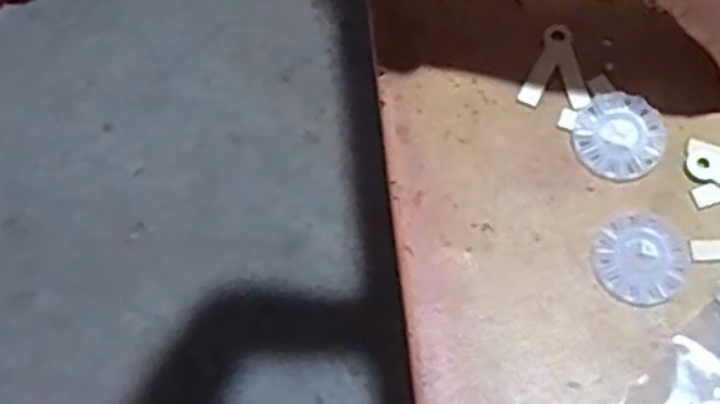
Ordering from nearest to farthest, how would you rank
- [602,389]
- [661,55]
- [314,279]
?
[602,389]
[661,55]
[314,279]

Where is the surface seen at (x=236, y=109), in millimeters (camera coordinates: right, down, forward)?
(-174, -131, 1197)

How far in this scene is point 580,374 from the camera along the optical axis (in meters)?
0.331

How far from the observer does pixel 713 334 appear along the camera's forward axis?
329 millimetres

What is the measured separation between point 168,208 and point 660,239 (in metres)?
0.889

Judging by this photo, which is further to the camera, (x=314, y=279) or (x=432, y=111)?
(x=314, y=279)

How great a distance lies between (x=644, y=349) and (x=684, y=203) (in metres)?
0.067

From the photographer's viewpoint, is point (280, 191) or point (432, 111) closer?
point (432, 111)

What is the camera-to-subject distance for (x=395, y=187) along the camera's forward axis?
0.366m

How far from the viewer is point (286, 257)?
3.651 feet

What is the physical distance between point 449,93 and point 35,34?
1032mm

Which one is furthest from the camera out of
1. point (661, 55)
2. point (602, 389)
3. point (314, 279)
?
point (314, 279)

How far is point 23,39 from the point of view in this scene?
4.104 feet

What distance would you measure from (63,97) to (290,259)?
40.8 cm

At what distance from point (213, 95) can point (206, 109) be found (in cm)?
2.3

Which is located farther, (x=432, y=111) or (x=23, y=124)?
(x=23, y=124)

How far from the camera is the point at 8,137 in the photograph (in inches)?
47.05

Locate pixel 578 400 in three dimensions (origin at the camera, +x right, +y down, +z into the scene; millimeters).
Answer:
(86, 78, 327)

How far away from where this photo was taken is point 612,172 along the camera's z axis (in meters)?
0.360

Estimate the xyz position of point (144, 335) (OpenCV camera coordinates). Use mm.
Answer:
(-272, 169, 1099)

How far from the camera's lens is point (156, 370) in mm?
1087

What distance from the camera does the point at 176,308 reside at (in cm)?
110.9

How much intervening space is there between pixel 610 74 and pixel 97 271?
2.901 feet
